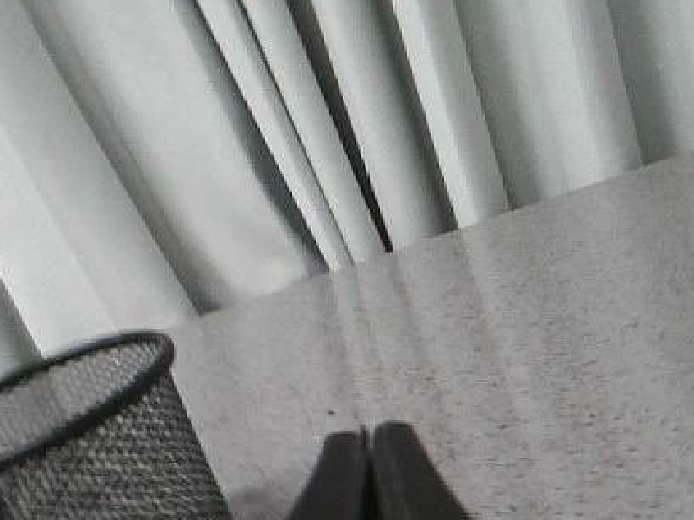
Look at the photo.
Question: Of the two, pixel x=426, y=463 and pixel x=195, y=475, which is closest to the camera?
A. pixel x=426, y=463 B. pixel x=195, y=475
Answer: A.

Question: Ranking pixel x=656, y=276 and pixel x=228, y=233 by distance from the camera, which comes out farther?
A. pixel x=656, y=276 B. pixel x=228, y=233
Answer: B.

Question: From the camera, how far is pixel x=61, y=299?
A. 351mm B. 663mm
Answer: B.

Question: So how far away from us is pixel x=515, y=216 in this picture?
A. 148mm B. 308mm C. 645mm
Answer: C.

Question: Estimate how far pixel x=61, y=299 lies from pixel x=515, y=216 in the physical scene.
A. 364mm B. 1390mm C. 711mm D. 186mm
Answer: A.

Question: What's the distance to pixel x=645, y=267 from the camera position?
A. 465mm B. 318mm C. 680mm
Answer: A.

Question: Estimate the real-world distance between pixel x=426, y=463 and pixel x=645, y=267.
A. 777mm B. 400mm C. 2940mm D. 1512mm
Answer: B.

